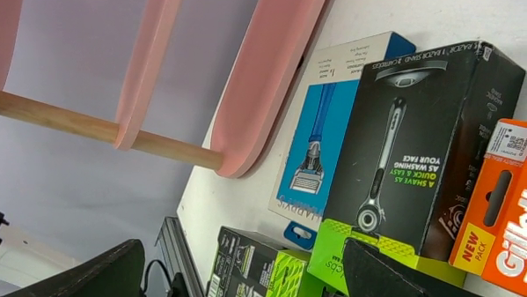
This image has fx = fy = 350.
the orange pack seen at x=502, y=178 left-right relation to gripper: right
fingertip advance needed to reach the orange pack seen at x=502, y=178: 6.1 cm
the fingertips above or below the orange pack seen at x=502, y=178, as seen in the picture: below
